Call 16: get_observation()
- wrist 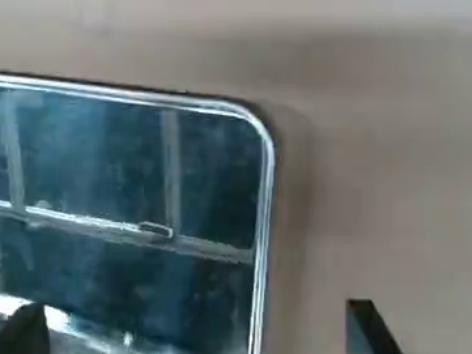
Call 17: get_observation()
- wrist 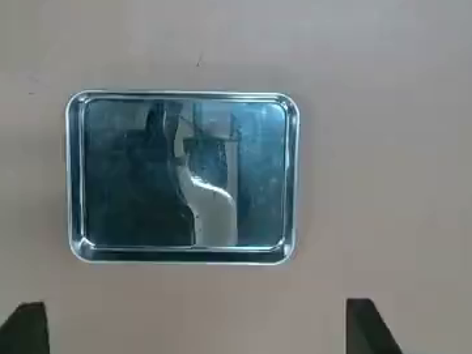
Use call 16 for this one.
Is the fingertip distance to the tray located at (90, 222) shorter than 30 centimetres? yes
